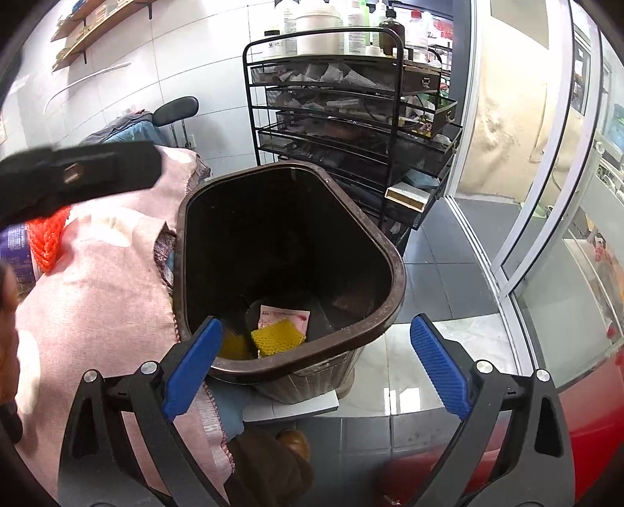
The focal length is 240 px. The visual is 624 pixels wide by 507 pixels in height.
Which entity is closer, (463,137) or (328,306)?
(328,306)

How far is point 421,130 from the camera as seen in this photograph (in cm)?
41.5

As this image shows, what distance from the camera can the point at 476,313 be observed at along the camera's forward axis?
2.687 feet

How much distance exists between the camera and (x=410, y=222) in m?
0.540

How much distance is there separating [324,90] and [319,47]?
0.130 metres

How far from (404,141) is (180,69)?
4.271 feet

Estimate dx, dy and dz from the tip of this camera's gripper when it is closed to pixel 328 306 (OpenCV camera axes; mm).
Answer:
(23, 78, 363)

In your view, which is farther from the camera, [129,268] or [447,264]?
[447,264]

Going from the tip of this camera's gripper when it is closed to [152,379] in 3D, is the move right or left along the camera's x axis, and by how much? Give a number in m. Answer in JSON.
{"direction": "left", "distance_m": 0.056}

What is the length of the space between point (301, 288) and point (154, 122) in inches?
50.45

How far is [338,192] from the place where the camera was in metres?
0.292

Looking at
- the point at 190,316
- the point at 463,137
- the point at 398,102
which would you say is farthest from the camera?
the point at 463,137

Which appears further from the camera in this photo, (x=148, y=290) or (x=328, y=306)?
(x=328, y=306)

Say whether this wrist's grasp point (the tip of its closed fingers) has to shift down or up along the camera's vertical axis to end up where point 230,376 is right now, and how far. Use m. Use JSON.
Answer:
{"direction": "down", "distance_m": 0.051}

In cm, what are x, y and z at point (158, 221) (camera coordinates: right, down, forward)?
(-14.0, -2.7, 17.8)

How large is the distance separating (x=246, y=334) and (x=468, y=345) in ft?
2.608

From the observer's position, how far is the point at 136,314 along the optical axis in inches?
5.55

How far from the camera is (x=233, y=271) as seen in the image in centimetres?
44.1

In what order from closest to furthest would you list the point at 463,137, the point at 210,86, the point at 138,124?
the point at 138,124, the point at 210,86, the point at 463,137

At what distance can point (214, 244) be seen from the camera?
0.363m

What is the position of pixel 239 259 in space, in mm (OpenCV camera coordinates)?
(-145, 14, 437)

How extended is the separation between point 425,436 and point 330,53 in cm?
111.9

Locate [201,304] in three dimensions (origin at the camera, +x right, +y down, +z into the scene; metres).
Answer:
(-0.127, 0.058, 0.241)

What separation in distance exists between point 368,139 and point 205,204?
1.341 ft

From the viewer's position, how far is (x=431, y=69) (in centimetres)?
41.9

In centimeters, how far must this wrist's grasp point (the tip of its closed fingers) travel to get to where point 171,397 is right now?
8.8

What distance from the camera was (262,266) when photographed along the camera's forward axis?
47.8 centimetres
